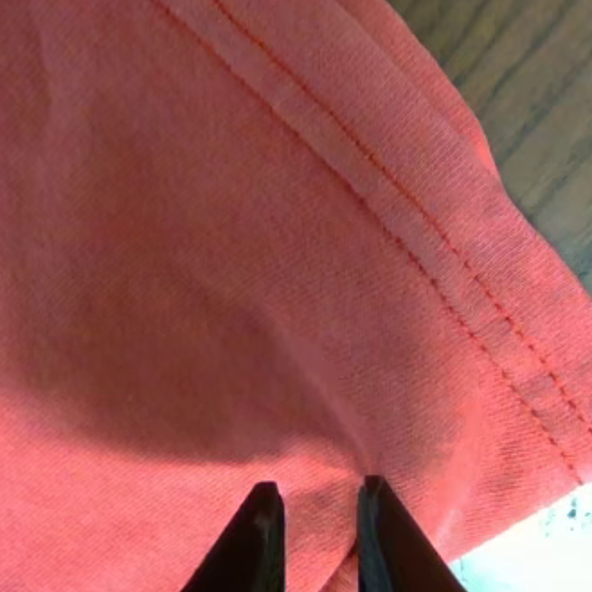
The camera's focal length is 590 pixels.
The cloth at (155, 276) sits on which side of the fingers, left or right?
The answer is left.
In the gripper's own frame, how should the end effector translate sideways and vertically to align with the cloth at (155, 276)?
It's 2.7 cm left and 3.5 cm up in the gripper's frame.
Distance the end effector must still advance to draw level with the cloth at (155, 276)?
Still 2.1 cm.
